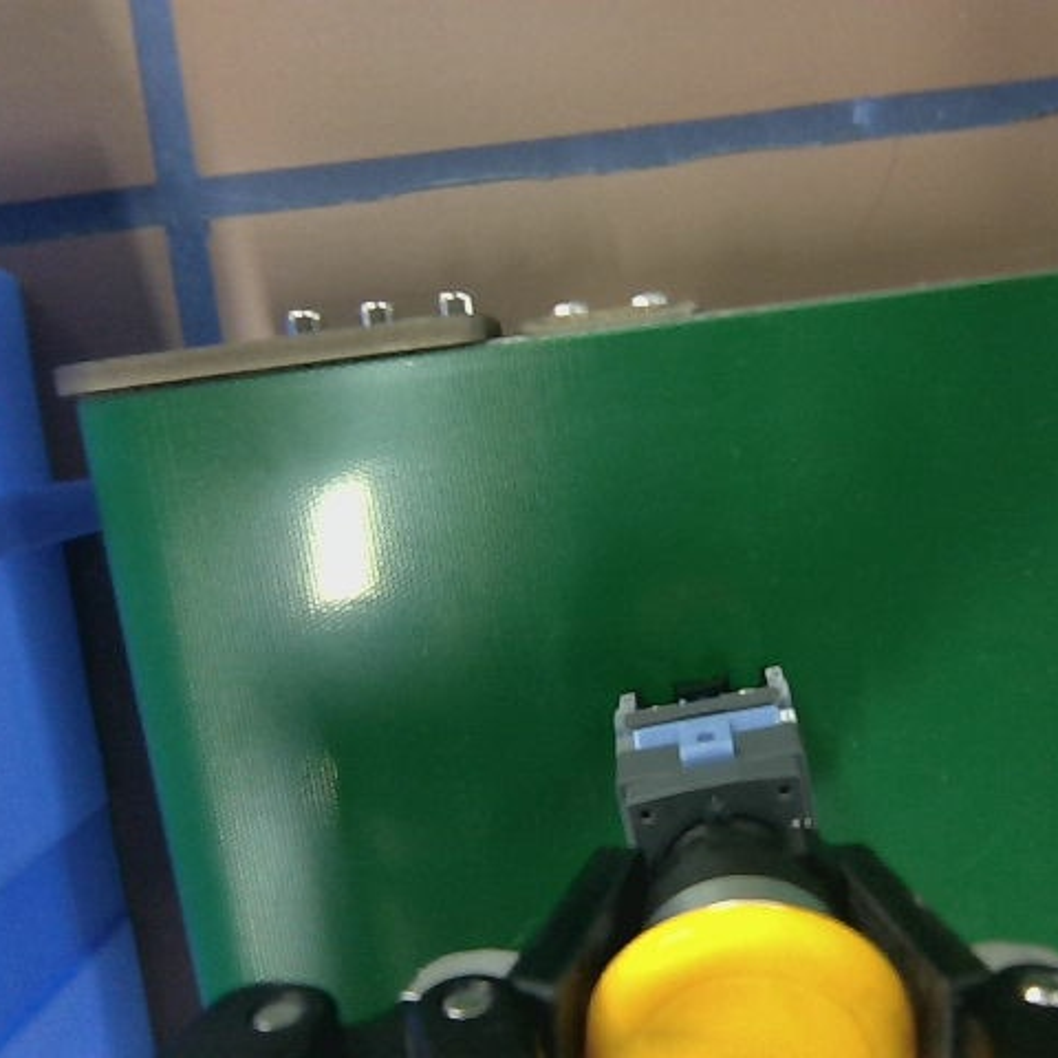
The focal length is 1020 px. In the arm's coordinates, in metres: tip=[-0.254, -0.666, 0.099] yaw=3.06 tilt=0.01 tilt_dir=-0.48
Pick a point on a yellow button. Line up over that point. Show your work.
Yellow button: at (741, 979)
Where the gripper would land: (715, 811)
Gap right in the image ≈ -0.001 m
Gap up in the image ≈ 0.012 m (as if seen from straight overhead; perspective puts the point's pixel below the landing spot)
Image right, in the arm's axes = (cos(yaw), sin(yaw)) = (cos(3.06), sin(3.06)) = (-0.997, 0.082)
Image up, in the arm's axes = (-sin(yaw), cos(yaw)) = (-0.082, -0.997)
Move = gap right · image right + gap up · image up = -0.001 · (-0.997, 0.082) + 0.012 · (-0.082, -0.997) = (0.000, -0.012) m
Goal = tip + move = (-0.254, -0.666) + (0.000, -0.012) = (-0.254, -0.678) m
Distance to move = √(0.000² + (-0.012)²) = 0.012 m
Already lined up (within 0.02 m)? 0.012 < 0.02, so yes
